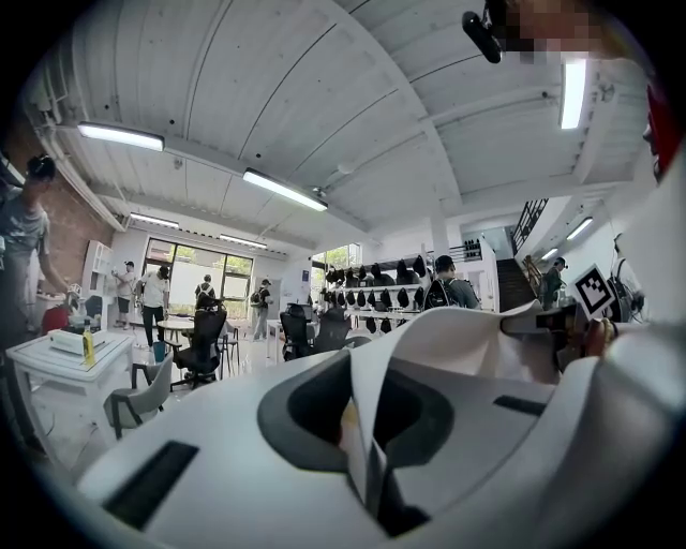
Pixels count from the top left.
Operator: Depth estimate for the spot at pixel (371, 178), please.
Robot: ~208.1 cm
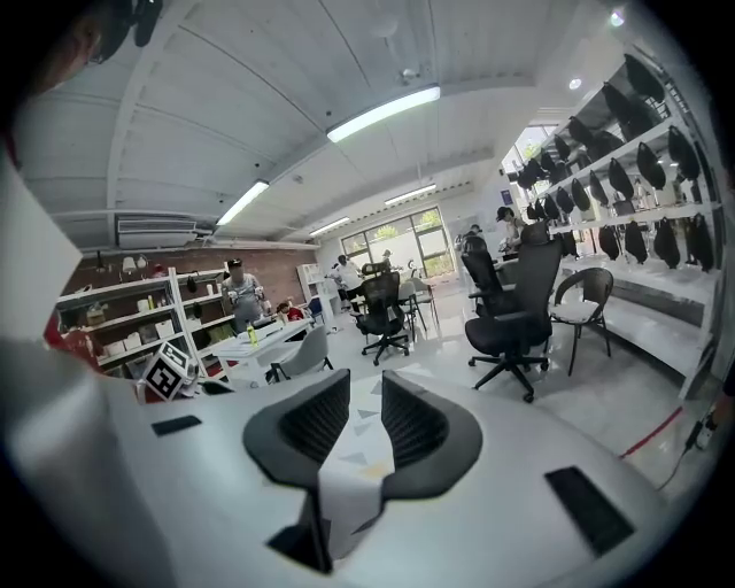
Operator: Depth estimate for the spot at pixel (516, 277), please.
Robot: ~163.5 cm
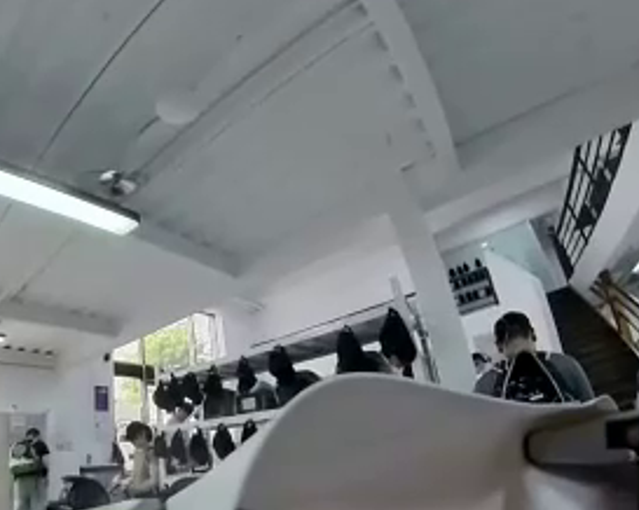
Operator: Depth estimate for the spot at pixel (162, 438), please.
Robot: ~225.5 cm
